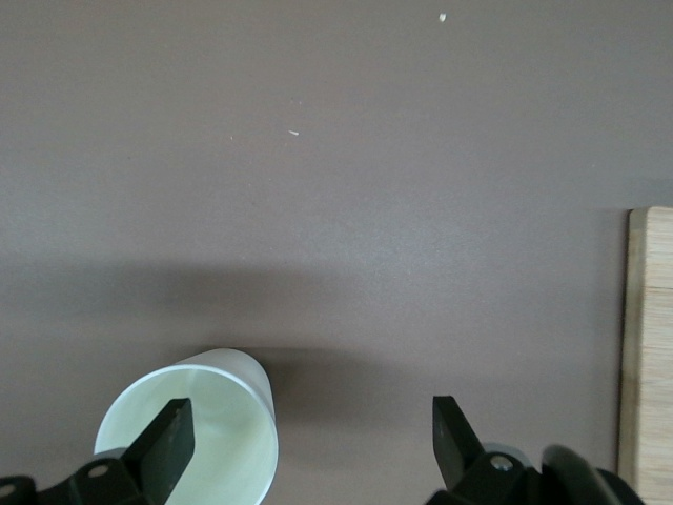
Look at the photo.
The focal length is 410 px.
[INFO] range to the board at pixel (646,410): 0.254 meters
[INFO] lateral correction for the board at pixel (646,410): right 0.205 meters
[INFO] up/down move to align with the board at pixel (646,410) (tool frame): down 0.049 meters
